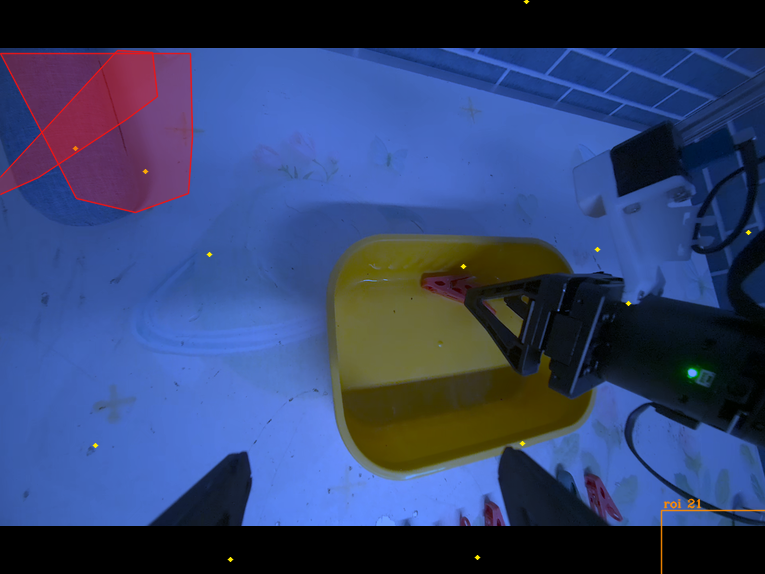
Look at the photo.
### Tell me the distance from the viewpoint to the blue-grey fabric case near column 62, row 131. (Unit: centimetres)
17.8

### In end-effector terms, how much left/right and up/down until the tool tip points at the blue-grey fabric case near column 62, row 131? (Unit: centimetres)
left 20.7, up 10.4

